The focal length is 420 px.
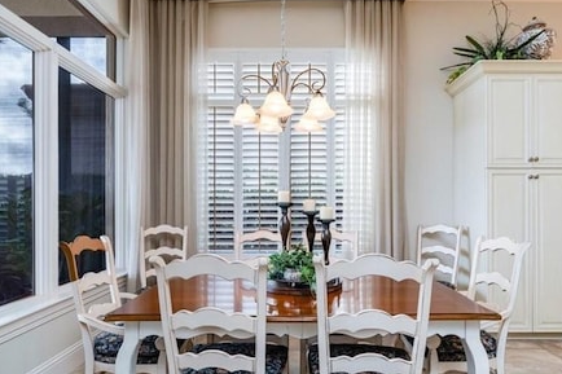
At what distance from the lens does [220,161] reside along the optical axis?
401cm

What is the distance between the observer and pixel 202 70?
393 centimetres

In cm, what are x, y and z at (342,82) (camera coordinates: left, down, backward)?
(-60, -100, -398)

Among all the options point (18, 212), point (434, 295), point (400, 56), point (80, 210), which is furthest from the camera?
point (400, 56)

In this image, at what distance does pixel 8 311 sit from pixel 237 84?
2.58 metres

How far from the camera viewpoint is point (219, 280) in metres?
2.47

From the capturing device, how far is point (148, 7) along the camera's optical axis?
12.8 ft

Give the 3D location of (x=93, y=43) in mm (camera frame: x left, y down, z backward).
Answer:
(1496, -1152, -3446)

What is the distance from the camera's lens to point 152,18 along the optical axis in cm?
396

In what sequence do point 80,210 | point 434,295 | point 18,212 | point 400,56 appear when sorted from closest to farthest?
point 434,295 → point 18,212 → point 80,210 → point 400,56

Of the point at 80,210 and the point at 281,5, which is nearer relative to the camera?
the point at 80,210

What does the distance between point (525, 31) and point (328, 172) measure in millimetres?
2093

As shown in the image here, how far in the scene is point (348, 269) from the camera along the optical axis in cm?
150

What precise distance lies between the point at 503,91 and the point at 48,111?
3.40 meters

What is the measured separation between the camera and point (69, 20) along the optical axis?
3.09 m

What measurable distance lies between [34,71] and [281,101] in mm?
1656

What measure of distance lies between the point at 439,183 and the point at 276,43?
6.83 feet

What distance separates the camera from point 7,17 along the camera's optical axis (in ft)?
7.69

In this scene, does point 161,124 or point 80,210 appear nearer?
point 80,210

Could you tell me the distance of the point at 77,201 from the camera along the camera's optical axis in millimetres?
3212

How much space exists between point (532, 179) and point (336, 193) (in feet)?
5.48

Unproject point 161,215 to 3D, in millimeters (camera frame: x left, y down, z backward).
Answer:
(1099, 266, -3893)

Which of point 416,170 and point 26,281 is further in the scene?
point 416,170
